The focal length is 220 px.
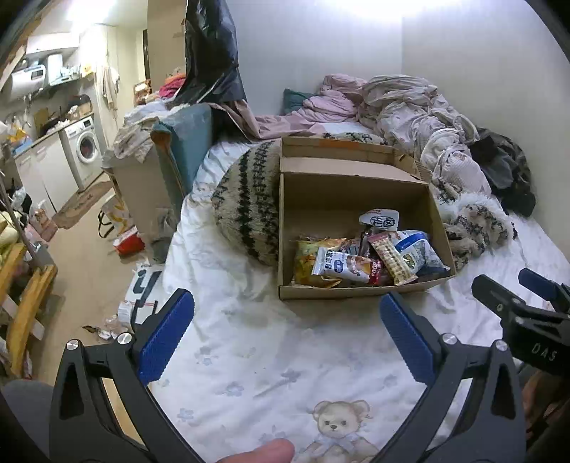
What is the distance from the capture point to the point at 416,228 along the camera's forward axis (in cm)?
39.3

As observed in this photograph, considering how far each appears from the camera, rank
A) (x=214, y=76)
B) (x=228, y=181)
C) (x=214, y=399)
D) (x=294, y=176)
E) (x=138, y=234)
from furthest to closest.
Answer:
(x=138, y=234) > (x=214, y=76) > (x=228, y=181) > (x=294, y=176) > (x=214, y=399)

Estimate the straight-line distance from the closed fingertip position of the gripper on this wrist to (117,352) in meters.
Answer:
0.100

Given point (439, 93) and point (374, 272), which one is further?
point (439, 93)

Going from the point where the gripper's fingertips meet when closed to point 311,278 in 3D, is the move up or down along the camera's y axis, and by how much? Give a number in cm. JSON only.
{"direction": "down", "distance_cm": 3.2}

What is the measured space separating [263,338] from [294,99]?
1603 millimetres

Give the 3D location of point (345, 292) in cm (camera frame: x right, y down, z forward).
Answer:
(8.0, 8.8, 28.2)

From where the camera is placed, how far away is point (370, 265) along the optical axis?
0.924 ft

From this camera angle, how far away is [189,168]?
1.899 feet

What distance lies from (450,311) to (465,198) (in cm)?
29.5

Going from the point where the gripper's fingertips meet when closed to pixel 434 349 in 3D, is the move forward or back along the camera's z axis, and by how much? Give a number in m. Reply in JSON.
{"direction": "back", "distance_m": 0.071}

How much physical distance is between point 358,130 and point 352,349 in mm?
1294

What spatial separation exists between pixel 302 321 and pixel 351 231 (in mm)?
196

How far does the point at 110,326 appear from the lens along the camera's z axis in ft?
2.141

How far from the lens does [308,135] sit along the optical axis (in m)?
1.050

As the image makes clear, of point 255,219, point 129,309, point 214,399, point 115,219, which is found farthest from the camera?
point 115,219

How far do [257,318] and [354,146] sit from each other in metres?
0.433

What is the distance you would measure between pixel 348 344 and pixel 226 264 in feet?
0.811

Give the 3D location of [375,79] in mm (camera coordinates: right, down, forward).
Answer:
(586, -977, 1116)

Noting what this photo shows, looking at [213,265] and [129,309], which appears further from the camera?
[129,309]

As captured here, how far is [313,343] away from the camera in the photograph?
0.912 ft

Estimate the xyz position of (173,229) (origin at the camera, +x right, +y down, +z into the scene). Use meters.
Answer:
(-0.457, 0.006, 0.806)

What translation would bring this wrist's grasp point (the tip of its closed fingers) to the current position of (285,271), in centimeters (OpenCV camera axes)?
(-0.1, 3.7, 22.5)

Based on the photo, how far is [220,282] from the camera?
35.5 cm

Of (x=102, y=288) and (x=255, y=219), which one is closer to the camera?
(x=255, y=219)

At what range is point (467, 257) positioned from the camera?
34.1 centimetres

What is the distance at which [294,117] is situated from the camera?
4.198 feet
